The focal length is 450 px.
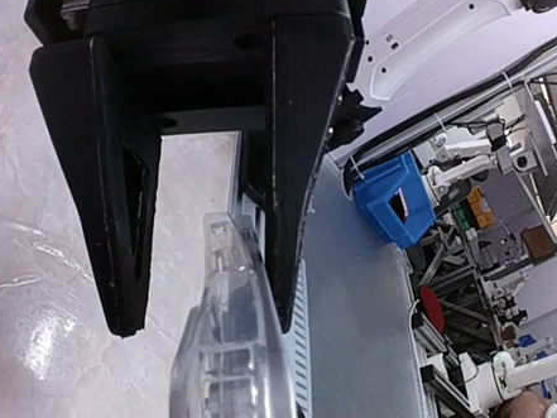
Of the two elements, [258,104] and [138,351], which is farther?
[138,351]

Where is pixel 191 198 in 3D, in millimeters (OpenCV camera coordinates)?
(-74, -8, 374)

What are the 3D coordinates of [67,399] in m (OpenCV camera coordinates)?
(-0.104, 0.097, 0.193)

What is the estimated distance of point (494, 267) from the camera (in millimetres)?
3595

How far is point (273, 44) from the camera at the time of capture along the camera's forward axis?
0.338 ft

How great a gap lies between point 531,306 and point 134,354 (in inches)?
150.83

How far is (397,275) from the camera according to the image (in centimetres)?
85.6

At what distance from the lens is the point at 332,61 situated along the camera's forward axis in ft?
0.335

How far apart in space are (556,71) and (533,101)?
9.0 cm

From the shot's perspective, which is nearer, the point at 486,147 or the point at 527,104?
the point at 527,104

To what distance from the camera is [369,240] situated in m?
0.789

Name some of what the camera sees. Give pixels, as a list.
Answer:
- clear phone case [229,399]

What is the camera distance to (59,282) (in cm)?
22.3

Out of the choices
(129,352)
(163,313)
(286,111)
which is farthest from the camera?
(163,313)

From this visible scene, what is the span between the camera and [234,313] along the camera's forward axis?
0.076m

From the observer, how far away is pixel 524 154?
83.2 centimetres

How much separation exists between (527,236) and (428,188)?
2821mm

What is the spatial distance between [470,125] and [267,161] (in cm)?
75.4
